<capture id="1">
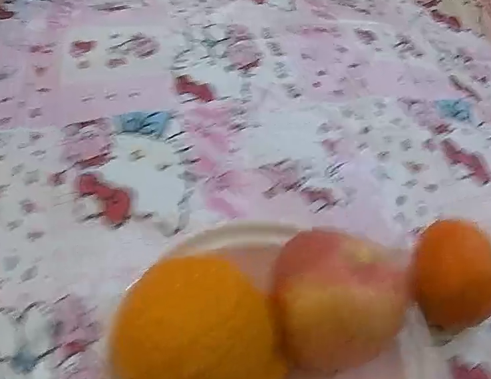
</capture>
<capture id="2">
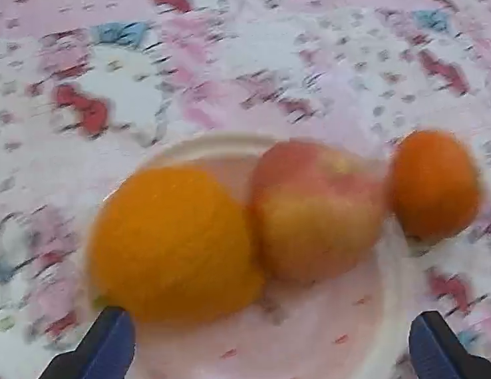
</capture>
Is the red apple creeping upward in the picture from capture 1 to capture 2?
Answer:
yes
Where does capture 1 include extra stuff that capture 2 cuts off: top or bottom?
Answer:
top
